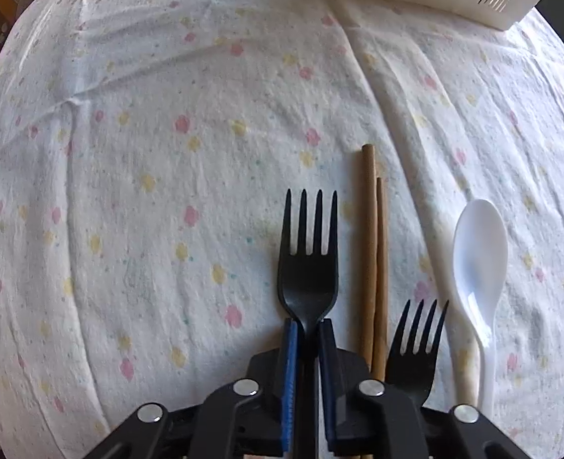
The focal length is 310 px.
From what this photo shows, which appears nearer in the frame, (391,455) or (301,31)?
(391,455)

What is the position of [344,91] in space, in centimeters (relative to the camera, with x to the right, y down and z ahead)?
(3.2, -7.5, 15.2)

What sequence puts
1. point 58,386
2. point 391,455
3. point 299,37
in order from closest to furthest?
1. point 391,455
2. point 58,386
3. point 299,37

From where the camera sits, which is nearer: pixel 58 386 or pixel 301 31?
pixel 58 386

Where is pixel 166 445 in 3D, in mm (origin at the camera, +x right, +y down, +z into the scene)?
(-31, 54, 60)

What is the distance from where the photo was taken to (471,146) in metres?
0.148

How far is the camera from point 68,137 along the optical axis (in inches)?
5.88

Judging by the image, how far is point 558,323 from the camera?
125 mm

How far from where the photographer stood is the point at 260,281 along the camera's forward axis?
0.133 m

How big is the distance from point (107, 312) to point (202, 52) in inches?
6.05

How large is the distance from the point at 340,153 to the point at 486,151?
0.090 meters

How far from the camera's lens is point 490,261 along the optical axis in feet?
0.418

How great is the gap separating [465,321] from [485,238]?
4.3cm

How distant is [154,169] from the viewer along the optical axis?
14.4 centimetres

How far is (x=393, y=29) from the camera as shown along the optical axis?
0.164 metres

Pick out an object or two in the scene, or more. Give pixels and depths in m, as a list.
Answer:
- white spoon (481, 266): 0.128 m
- cloth-covered table (135, 166): 0.144 m
- black fork (308, 270): 0.130 m

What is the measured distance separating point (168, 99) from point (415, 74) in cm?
14.4

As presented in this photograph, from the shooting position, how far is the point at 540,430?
0.111 metres
